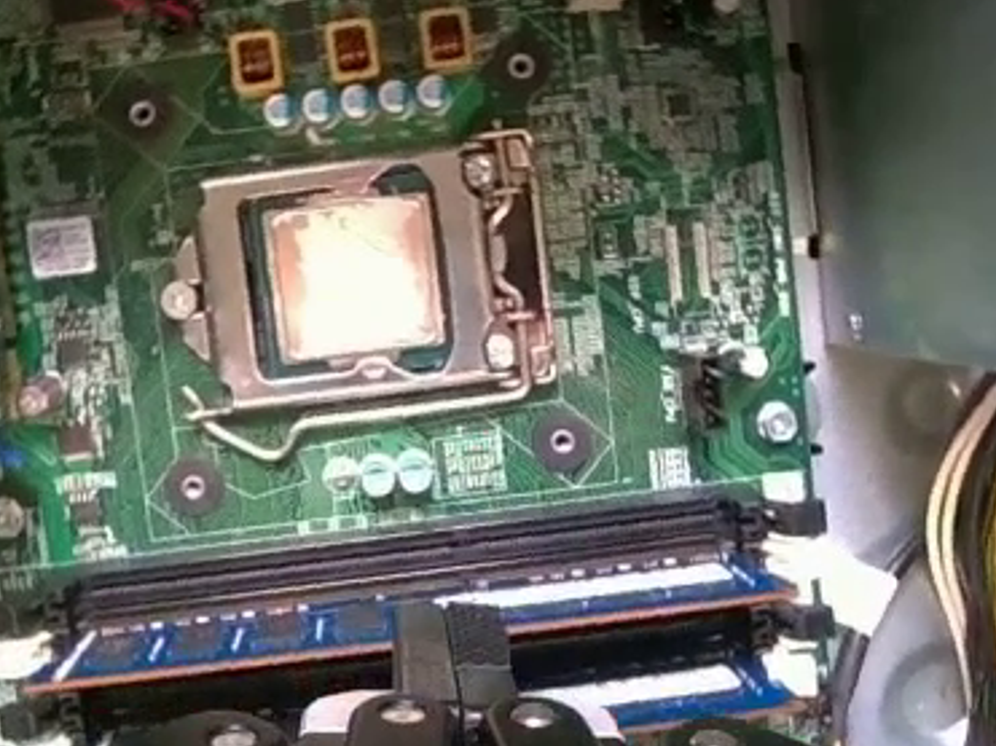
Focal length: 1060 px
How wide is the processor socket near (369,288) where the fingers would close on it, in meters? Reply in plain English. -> The processor socket near (369,288) has a width of 0.051 meters.
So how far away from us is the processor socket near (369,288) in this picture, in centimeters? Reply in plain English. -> Measured from the camera, the processor socket near (369,288) is 20.7 centimeters away.
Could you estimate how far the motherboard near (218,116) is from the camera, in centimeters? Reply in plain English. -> The depth of the motherboard near (218,116) is 20.9 centimeters.
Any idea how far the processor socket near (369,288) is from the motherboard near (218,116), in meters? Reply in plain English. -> The distance separating the processor socket near (369,288) and the motherboard near (218,116) is roughly 0.045 meters.
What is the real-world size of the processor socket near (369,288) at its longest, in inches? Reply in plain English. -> The maximum extent of the processor socket near (369,288) is roughly 2.9 inches.
